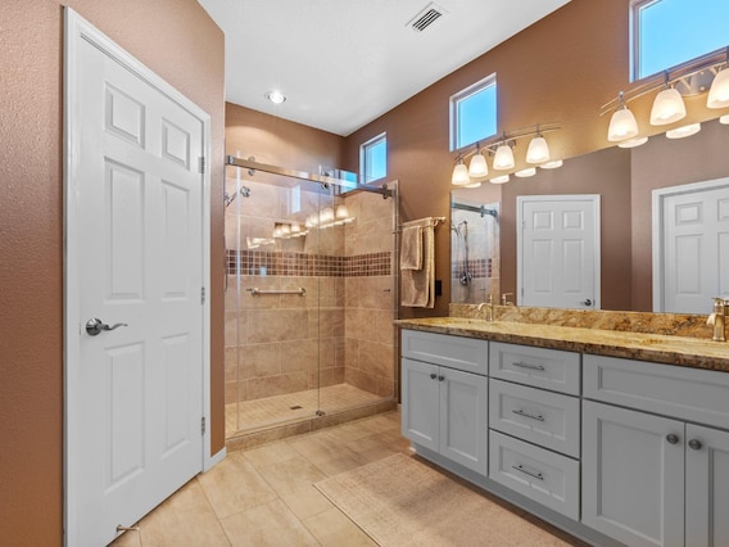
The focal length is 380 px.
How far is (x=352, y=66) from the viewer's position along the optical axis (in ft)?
9.85

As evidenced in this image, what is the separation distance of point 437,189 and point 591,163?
1.24m

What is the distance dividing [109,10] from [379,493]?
263 cm

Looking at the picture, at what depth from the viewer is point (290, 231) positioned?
3762 mm

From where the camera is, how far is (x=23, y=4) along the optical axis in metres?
1.36

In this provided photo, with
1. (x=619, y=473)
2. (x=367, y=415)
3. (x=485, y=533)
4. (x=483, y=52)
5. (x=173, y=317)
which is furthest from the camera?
(x=367, y=415)

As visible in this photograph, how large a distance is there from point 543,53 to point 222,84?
210 cm

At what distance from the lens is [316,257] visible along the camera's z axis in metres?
3.92

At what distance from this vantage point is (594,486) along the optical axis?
1.50 meters

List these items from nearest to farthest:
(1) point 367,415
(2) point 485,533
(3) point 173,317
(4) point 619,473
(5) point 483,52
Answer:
(4) point 619,473 < (2) point 485,533 < (3) point 173,317 < (5) point 483,52 < (1) point 367,415

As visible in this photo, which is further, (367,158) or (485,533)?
(367,158)

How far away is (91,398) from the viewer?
5.28 feet

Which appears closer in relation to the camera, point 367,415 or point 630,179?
point 630,179

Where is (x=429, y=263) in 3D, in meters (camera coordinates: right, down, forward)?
(0.54, -0.08, 3.12)

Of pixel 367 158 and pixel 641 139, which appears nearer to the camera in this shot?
pixel 641 139

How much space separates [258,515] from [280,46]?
2.94 metres

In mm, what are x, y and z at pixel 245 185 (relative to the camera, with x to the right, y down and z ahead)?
(-1042, -776, 3421)

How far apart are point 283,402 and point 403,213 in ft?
6.69

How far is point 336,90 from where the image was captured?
338 cm

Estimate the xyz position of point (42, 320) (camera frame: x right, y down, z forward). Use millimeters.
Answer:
(-1153, 168, 1422)

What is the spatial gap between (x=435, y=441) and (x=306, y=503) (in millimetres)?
792

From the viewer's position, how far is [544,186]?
238cm

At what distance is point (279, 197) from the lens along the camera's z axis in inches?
145
